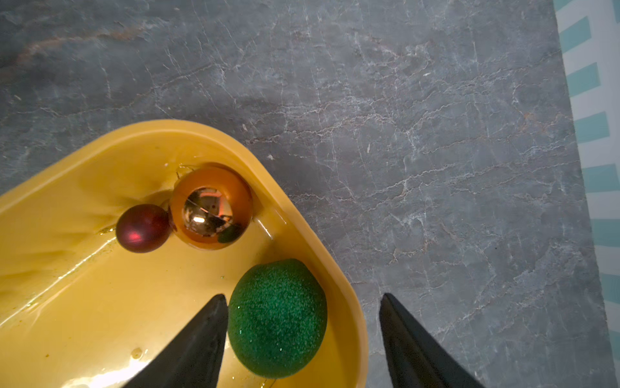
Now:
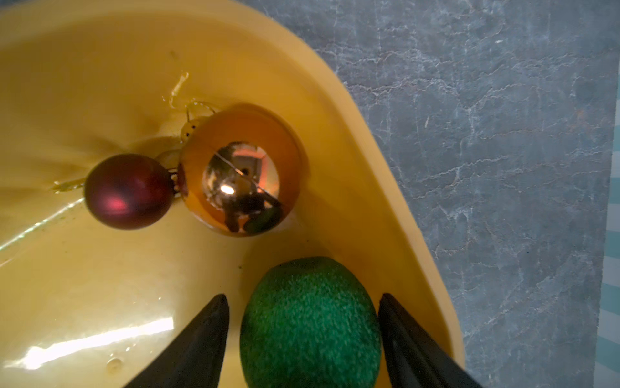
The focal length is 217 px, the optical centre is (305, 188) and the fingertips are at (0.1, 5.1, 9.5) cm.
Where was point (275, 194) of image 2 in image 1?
[230, 219]
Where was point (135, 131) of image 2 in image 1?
[146, 190]
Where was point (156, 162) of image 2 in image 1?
[158, 207]
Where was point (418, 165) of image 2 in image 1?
[365, 183]
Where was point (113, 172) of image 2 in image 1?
[131, 216]
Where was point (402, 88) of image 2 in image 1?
[342, 126]
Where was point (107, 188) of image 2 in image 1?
[128, 227]
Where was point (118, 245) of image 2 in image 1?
[137, 266]
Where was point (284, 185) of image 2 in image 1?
[235, 212]
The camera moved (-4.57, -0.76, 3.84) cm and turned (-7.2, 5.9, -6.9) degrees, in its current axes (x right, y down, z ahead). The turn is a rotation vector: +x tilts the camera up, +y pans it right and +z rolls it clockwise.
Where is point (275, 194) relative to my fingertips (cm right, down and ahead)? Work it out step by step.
In image 1: (230, 219)
Lens distortion: small
With the camera's turn undone = (230, 219) rotated by (7.2, -5.9, 6.9) degrees = (203, 181)
Shift in x = 203 - 275 = -72 px
Pixels from centre = 203 - 305 = -102 px
Depth = (focal length * move right - pixels from centre * move ahead) / shift = (217 * (-4.57) - (-102) * 3.84) / (-72) = (-991.69 - (-391.68)) / (-72) = -600.01 / (-72) = 8.3 cm
Right of the camera = (x - centre x) * depth / focal length = (275 - 305) * 8.3 / 217 = -1.1 cm
Down from the camera = (y - centre y) * depth / focal length = (194 - 188) * 8.3 / 217 = 0.2 cm
Offset = (right, down, depth) - fingertips = (-1.1, 0.2, 8.3) - (0.1, 5.1, 9.5) = (-1.2, -4.9, -1.2) cm
Between the fingers? no
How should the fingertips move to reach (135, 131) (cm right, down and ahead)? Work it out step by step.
In image 1: (146, 190)
Lens distortion: small
With the camera's turn undone = (146, 190) rotated by (7.2, -5.9, 6.9) degrees = (109, 139)
Shift in x = 109 - 135 = -26 px
Pixels from centre = 109 - 305 = -196 px
Depth = (focal length * move right - pixels from centre * move ahead) / shift = (217 * (-4.57) - (-196) * 3.84) / (-26) = (-991.69 - (-752.64)) / (-26) = -239.05 / (-26) = 9.2 cm
Right of the camera: about -7.2 cm
Down from the camera: about -2.2 cm
Offset = (right, down, depth) - fingertips = (-7.2, -2.2, 9.2) - (0.1, 5.1, 9.5) = (-7.3, -7.3, -0.3) cm
Between the fingers? no
